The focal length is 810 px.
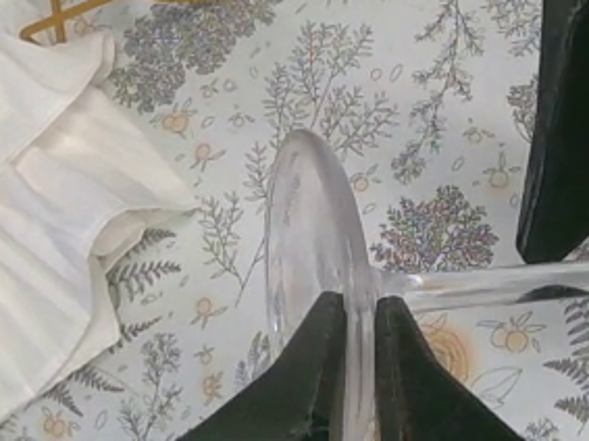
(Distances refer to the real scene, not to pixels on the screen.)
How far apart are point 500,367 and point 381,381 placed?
294 mm

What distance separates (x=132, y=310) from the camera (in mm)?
457

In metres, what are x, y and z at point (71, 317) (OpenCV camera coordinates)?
(-0.116, 0.051, 0.438)

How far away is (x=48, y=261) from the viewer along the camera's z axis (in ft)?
1.39

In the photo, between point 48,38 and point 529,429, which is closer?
point 529,429

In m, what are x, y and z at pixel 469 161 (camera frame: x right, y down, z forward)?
(0.090, -0.030, 0.408)

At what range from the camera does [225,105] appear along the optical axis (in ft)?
1.53

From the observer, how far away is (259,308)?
43.1cm

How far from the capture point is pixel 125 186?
432 mm

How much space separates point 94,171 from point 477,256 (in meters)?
0.20

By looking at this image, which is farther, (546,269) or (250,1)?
(250,1)

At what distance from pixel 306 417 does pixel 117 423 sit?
1.243 feet

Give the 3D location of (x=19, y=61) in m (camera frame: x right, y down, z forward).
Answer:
(-0.156, -0.091, 0.477)

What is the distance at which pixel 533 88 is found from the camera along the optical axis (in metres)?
0.41

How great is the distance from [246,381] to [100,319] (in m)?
0.09

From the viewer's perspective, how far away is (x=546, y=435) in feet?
1.20

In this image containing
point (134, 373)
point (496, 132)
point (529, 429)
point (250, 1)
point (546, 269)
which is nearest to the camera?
point (546, 269)

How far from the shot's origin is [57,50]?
0.48 meters

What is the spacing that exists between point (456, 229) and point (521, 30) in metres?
0.11

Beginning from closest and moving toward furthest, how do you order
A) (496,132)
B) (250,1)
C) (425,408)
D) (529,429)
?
1. (425,408)
2. (529,429)
3. (496,132)
4. (250,1)

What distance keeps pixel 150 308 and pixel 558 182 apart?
1.005ft

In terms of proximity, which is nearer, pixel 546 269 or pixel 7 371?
pixel 546 269

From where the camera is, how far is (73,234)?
1.331 feet
